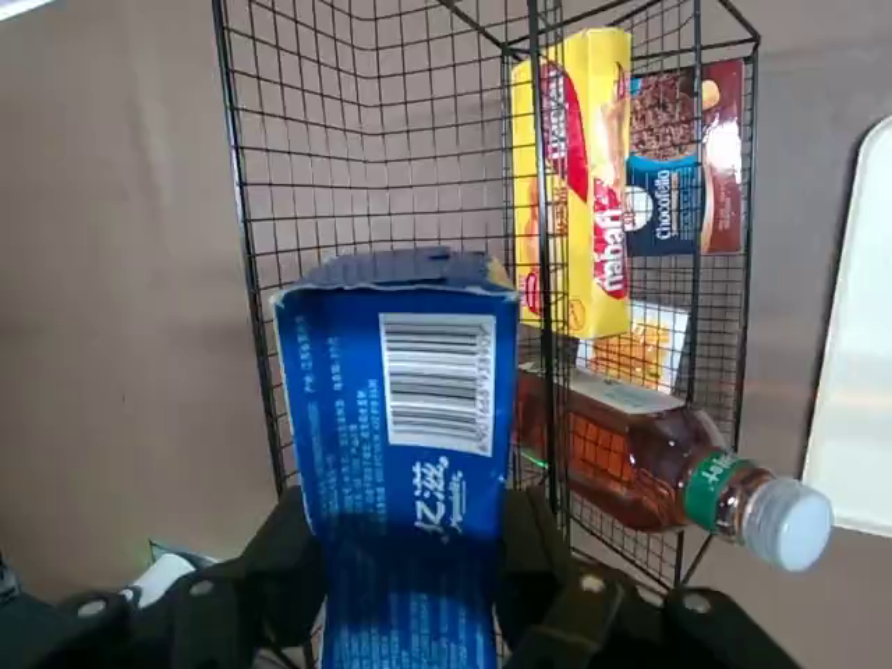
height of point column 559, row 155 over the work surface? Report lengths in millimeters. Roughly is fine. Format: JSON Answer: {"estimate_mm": 203}
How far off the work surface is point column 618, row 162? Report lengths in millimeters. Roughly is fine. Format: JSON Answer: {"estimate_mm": 213}
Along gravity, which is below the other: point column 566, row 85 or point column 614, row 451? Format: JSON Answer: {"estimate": "point column 566, row 85"}
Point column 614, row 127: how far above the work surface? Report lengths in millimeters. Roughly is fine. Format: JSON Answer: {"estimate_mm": 214}
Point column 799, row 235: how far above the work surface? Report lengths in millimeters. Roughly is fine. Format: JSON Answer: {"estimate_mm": 0}
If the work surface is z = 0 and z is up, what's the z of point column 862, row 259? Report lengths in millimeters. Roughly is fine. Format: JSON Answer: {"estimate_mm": 0}
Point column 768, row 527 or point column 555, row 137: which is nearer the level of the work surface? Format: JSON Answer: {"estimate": "point column 555, row 137"}
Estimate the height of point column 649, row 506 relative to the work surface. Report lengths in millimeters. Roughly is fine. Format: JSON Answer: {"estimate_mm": 294}
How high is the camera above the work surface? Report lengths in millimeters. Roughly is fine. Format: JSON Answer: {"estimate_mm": 589}
